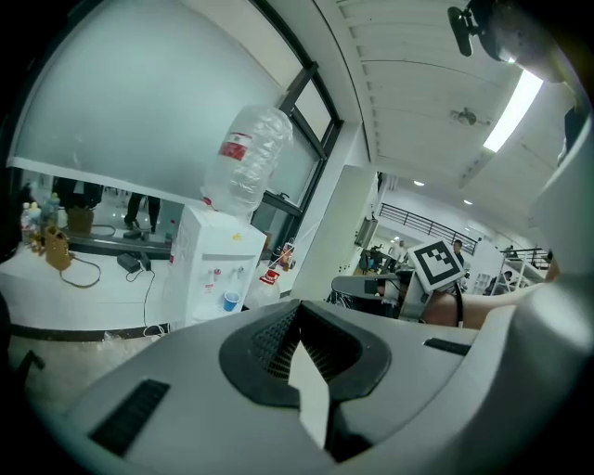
camera-to-surface at (200, 152) distance = 75 centimeters
sensor-to-surface at (385, 299) distance = 17 centimeters
closer: the surface at (195, 180) or the surface at (376, 152) = The surface at (195, 180)
range to the surface at (322, 157) = 170 centimeters
depth of the surface at (318, 234) = 172 centimeters
the surface at (369, 199) depth from viewpoint = 162 centimeters
range the surface at (195, 180) to the surface at (200, 152) = 19 centimeters
Euclidean distance the surface at (376, 152) to the surface at (385, 299) = 329 centimeters
